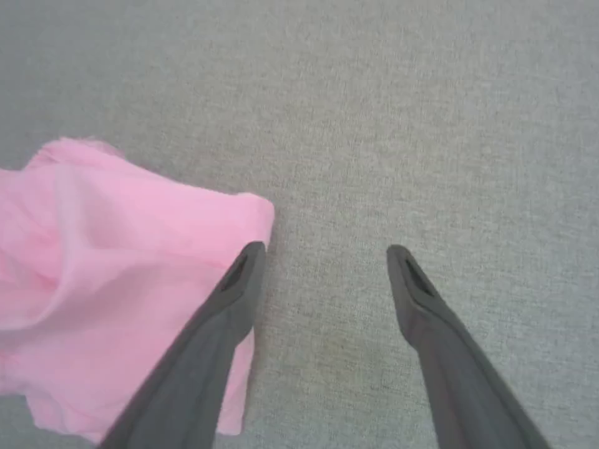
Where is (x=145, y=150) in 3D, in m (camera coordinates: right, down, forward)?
(-0.108, -0.052, 0.222)

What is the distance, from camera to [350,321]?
17.1 centimetres

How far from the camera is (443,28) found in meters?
0.218

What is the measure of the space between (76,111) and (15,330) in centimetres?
18.9

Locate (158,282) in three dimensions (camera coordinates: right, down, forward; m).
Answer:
(-0.062, 0.025, 0.139)

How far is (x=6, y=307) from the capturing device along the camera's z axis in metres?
0.126

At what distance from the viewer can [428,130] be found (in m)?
0.193

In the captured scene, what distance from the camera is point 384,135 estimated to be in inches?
7.74

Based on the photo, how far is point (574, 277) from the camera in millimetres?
159

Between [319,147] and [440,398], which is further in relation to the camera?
[319,147]

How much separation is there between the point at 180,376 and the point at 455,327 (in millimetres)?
63

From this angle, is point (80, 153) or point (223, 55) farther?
point (223, 55)

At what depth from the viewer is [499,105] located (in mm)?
192

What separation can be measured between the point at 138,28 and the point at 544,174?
329 millimetres

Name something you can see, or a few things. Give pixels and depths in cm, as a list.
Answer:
- garment [78, 280]: 11.9 cm

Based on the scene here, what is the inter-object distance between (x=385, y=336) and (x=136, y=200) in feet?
0.472

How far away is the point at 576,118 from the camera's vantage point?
18.4 cm

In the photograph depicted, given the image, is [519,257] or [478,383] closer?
[478,383]
